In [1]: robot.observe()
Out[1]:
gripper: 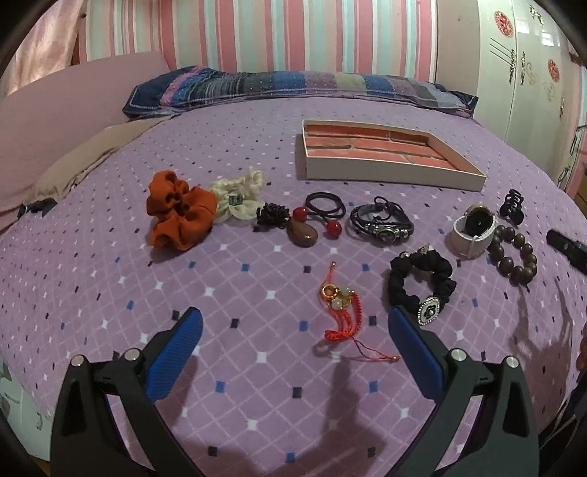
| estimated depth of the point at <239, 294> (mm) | 178 |
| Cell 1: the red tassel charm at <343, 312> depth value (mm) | 164 |
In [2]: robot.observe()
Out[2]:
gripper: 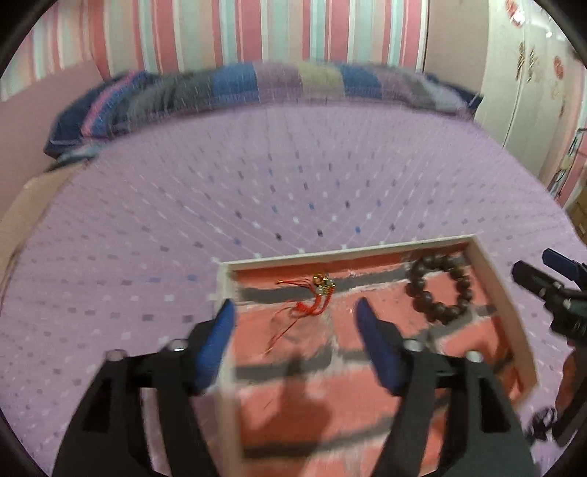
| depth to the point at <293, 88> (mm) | 692 |
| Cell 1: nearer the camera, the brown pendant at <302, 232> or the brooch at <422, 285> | brooch |
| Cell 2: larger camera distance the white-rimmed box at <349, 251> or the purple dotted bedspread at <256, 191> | purple dotted bedspread |
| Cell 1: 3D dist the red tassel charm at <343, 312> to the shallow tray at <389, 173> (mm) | 228 |
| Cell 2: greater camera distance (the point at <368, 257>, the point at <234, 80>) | point at <234, 80> |
